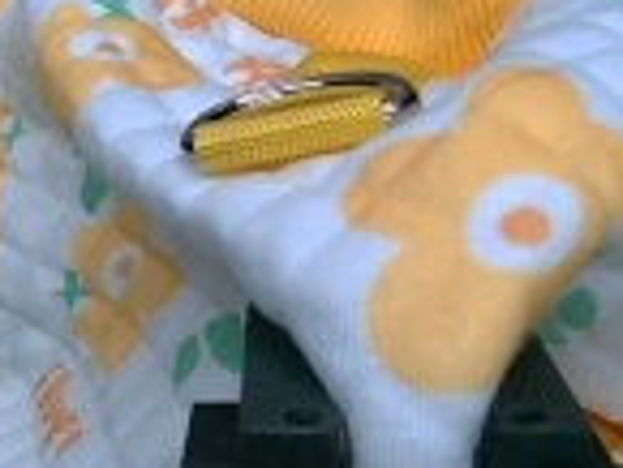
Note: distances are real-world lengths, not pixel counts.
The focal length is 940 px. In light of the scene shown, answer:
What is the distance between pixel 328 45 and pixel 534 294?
7.7cm

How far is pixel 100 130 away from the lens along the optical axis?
3.96 inches

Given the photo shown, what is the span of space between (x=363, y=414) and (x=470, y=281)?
0.58 inches

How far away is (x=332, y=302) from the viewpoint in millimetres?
82

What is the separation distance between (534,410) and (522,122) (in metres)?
0.026

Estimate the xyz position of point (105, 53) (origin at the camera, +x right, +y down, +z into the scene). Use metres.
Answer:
(-0.025, -0.021, 0.113)

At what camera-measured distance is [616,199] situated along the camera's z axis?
0.085 meters

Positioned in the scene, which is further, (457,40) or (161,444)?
(457,40)

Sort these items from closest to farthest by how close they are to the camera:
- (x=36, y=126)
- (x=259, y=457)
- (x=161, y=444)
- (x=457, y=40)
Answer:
(x=259, y=457) → (x=161, y=444) → (x=457, y=40) → (x=36, y=126)

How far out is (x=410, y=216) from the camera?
3.31 inches

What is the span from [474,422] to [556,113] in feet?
0.095

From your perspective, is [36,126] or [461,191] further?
[36,126]

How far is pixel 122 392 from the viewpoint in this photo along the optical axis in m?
0.117

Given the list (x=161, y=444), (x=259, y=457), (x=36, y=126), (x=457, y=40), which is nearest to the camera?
(x=259, y=457)

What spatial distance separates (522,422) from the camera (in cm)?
8.1

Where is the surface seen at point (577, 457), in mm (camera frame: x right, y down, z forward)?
(22, 19, 78)

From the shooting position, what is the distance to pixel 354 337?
0.081 meters

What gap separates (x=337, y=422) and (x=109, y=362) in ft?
0.181

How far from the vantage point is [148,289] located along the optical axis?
0.122 meters

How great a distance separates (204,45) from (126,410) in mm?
52

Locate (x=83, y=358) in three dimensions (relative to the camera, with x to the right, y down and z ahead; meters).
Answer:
(-0.033, 0.018, 0.132)

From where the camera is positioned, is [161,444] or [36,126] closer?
[161,444]

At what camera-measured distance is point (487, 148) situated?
0.086 meters
